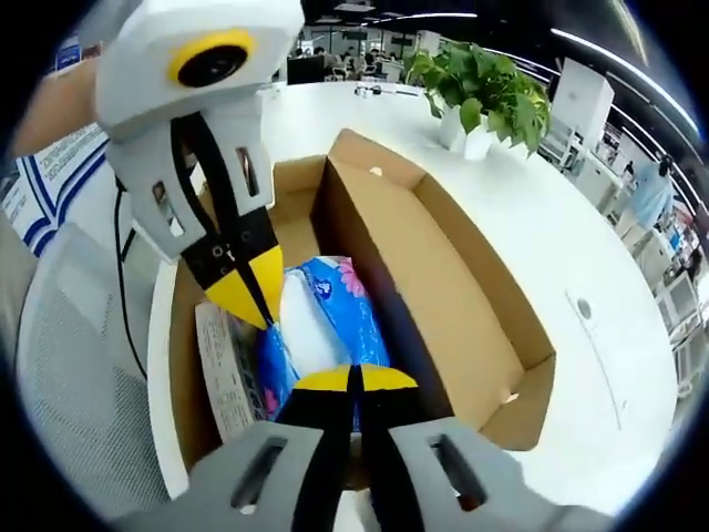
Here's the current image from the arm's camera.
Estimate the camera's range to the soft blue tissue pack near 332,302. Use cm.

About 16.4 cm

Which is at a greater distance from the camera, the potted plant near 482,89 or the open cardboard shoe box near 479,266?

The potted plant

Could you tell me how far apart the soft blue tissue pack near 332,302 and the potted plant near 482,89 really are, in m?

About 0.487 m

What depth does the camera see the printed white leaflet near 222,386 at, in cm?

About 11.7 cm

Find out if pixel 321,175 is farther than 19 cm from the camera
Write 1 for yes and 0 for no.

1

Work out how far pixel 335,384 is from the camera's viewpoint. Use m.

About 0.085 m

